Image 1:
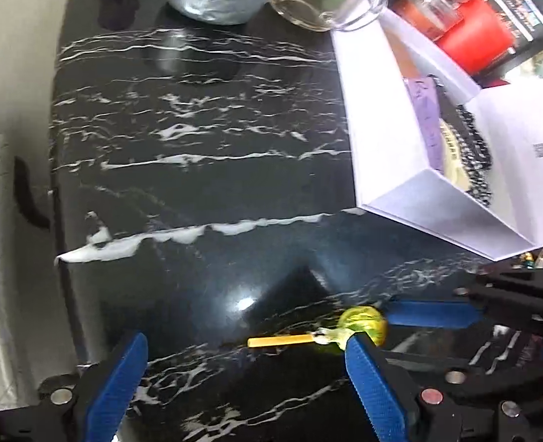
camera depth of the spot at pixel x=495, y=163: 29 cm.
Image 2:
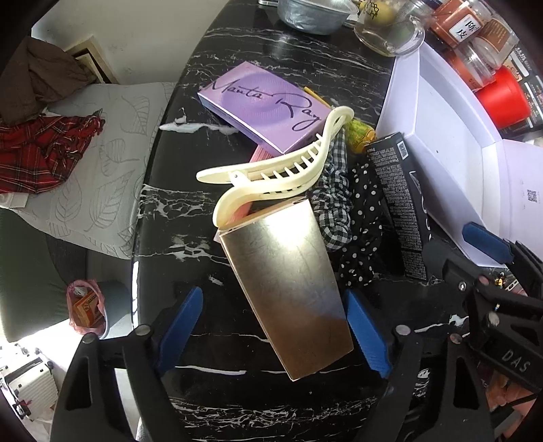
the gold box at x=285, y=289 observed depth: 10 cm.
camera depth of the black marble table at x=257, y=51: 15 cm.
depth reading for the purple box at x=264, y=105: 12 cm.
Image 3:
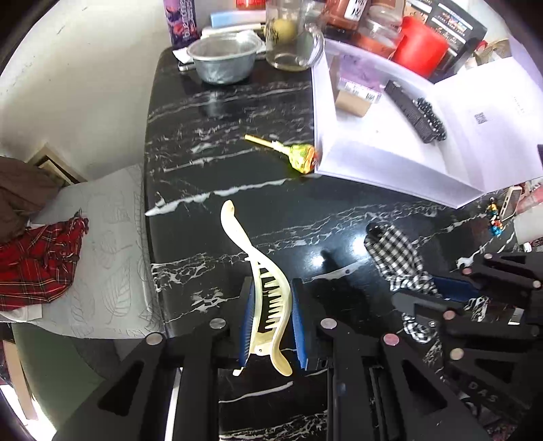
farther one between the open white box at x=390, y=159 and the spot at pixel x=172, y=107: The spot at pixel x=172, y=107.
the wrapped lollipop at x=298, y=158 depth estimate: 18 cm.
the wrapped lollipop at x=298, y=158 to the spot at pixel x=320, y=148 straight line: 3 cm.
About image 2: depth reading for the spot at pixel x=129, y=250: 39 cm.
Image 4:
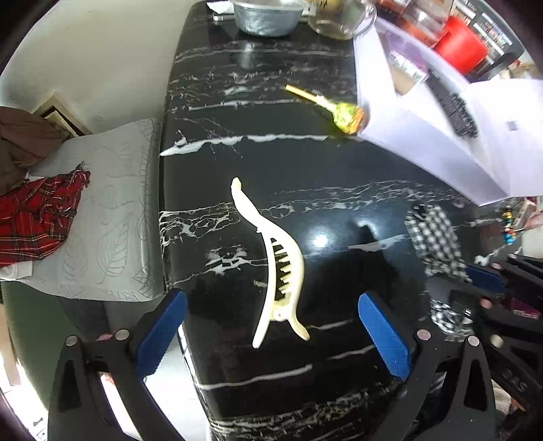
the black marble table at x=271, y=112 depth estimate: 16 cm.
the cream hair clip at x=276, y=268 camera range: 14 cm.
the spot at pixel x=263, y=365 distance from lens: 13 cm.
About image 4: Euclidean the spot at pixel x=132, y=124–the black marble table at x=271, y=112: 52 cm.
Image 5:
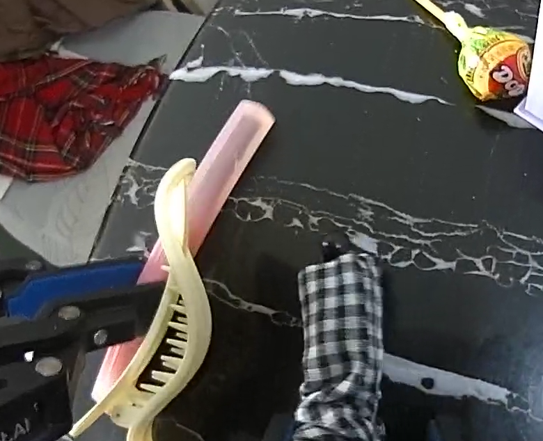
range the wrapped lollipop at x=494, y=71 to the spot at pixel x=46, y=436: 16 cm.
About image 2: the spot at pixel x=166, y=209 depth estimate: 13 cm.
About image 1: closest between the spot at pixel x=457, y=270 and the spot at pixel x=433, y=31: The spot at pixel x=457, y=270.
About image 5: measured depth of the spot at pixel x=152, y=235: 18 cm.
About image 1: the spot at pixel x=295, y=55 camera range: 23 cm.
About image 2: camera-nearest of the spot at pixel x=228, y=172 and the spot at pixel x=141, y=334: The spot at pixel x=141, y=334.
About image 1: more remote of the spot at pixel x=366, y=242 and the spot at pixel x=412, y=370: The spot at pixel x=366, y=242.
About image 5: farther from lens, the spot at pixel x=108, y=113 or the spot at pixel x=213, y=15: The spot at pixel x=108, y=113.
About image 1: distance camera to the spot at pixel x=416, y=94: 19 cm.
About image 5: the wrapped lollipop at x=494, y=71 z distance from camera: 12 cm.
